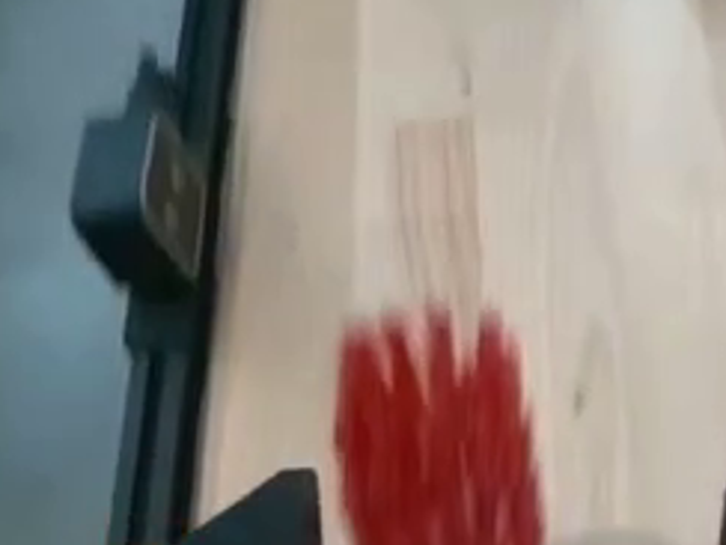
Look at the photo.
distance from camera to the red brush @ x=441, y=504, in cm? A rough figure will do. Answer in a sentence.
The depth of the red brush @ x=441, y=504 is 14 centimetres.
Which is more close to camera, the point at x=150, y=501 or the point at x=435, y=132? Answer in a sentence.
When the point at x=150, y=501 and the point at x=435, y=132 are compared by distance to the camera, the closer is the point at x=150, y=501.
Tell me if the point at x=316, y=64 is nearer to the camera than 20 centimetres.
no
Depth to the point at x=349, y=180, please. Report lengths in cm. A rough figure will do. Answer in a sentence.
From the look of it, the point at x=349, y=180 is 39 centimetres from the camera.
